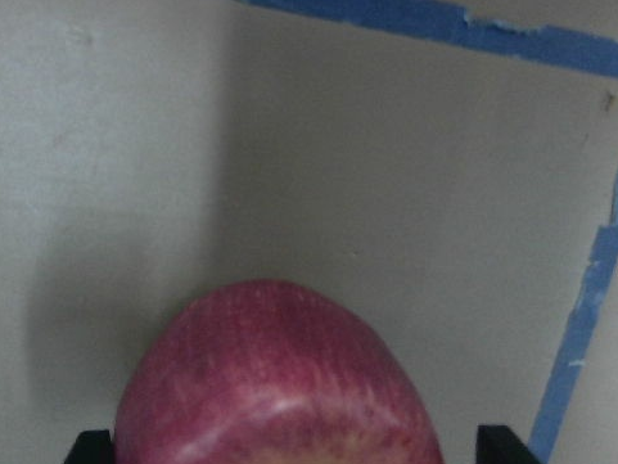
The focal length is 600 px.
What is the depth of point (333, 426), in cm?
11.2
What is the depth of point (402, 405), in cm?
12.1
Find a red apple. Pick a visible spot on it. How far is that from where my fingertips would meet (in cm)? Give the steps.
Where the fingertips would meet: pixel (289, 441), depth ≈ 16.0 cm
Red apple: pixel (273, 418), depth ≈ 11.2 cm
Ahead = object depth - fingertip depth = 11.2 - 16.0 = -4.8 cm
Right of the fingertips ≈ -0.7 cm
Down from the fingertips ≈ -2.2 cm
Distance = √(ahead² + right² + down²) = √((-4.8)² + (-0.7)² + (-2.2)²) = 5.3 cm
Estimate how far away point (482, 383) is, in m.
0.18
